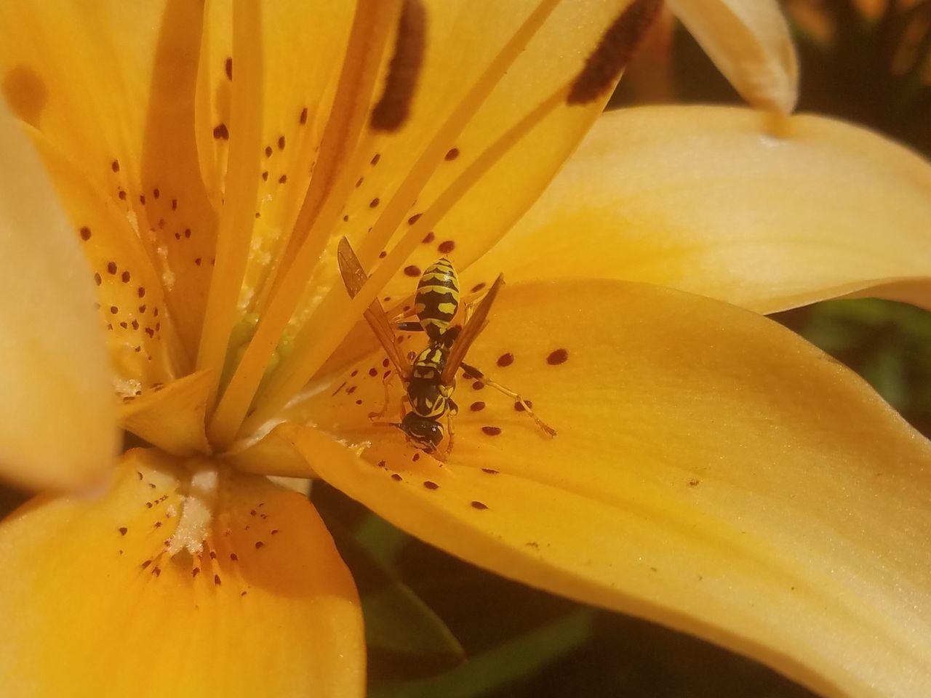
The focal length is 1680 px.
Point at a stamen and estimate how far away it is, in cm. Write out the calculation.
Position in the image: (385, 271)
Edges: (242, 430), (564, 86)
Size in the image = sqrt((564 - 242)^2 + (430 - 86)^2) = 471 px
Actual size ≈ 3.7 cm
Distance from the camera = focal length * actual size / size in the image = 1680 * 3.7 / 471 = 13.2 cm
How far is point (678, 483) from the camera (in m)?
0.122
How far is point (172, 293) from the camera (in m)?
0.140
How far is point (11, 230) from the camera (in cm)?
9.3
